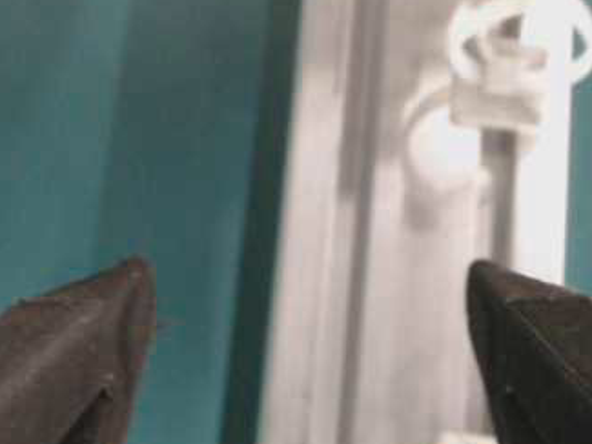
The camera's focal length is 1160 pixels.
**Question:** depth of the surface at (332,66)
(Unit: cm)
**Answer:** about 25.6 cm

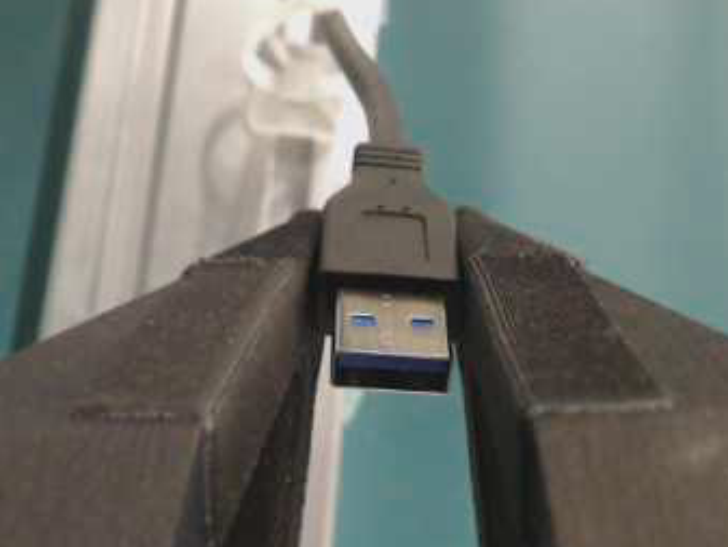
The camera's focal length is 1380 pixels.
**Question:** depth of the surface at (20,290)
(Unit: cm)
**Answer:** about 29.7 cm

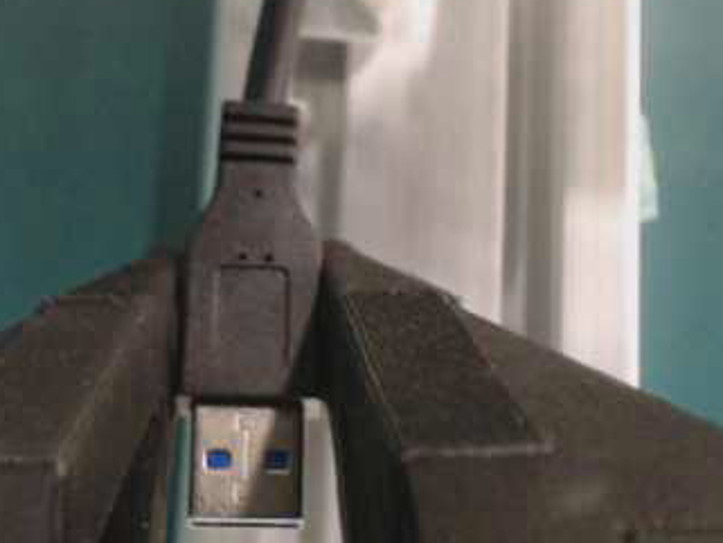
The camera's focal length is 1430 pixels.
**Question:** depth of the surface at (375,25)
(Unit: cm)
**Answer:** about 20.0 cm

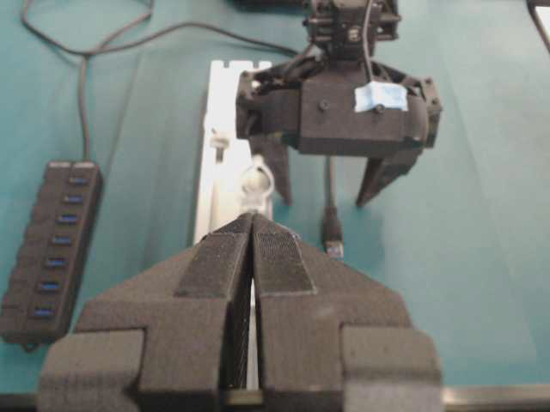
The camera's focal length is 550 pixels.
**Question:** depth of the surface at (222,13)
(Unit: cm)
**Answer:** about 64.9 cm

